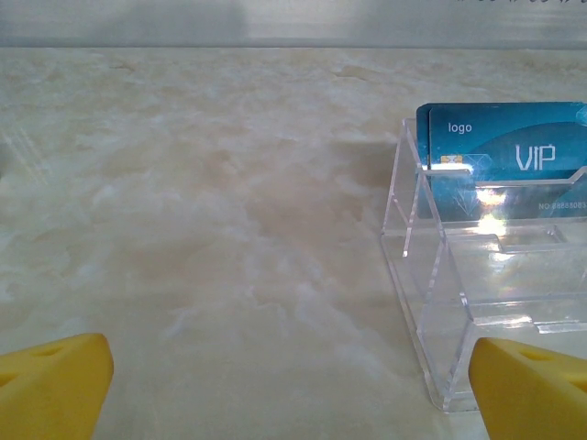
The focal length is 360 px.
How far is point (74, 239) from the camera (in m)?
0.199
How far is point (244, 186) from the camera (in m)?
0.232
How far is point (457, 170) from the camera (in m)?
0.171
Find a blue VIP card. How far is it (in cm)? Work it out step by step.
Pixel: (508, 144)
Edge pixels: (501, 103), (503, 214)
Apparent span = √((503 - 501)² + (214 - 103)²) = 111 px
True span ≈ 5.4 cm
Distance = focal length × true span / apparent span = 360 × 5.4 / 111 = 17.5 cm
